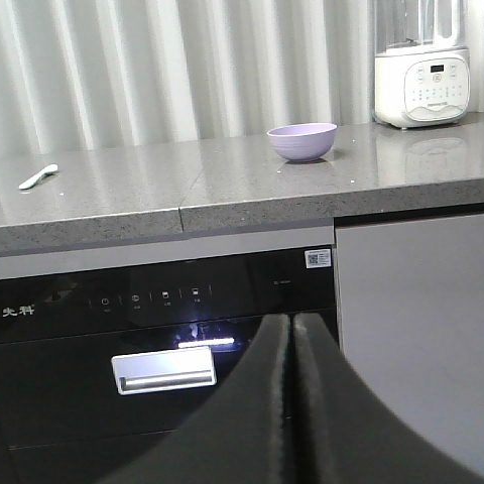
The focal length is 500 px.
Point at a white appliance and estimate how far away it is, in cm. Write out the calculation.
Position in the image: (421, 73)
Edges: (375, 64), (468, 64)
Span in pixels = 468 − 375 = 93 px
True span ≈ 20.9 cm
Depth = focal length × true span / span in pixels = 500 × 20.9 / 93 = 112.4 cm
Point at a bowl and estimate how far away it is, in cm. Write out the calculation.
Position in the image: (306, 141)
Edges: (270, 142), (333, 142)
Span in pixels = 333 − 270 = 63 px
True span ≈ 11.7 cm
Depth = focal length × true span / span in pixels = 500 × 11.7 / 63 = 92.9 cm
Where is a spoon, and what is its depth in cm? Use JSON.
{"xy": [49, 168], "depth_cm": 107.0}
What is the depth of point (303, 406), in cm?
9.3
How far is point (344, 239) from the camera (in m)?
0.783
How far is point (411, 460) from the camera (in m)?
0.064
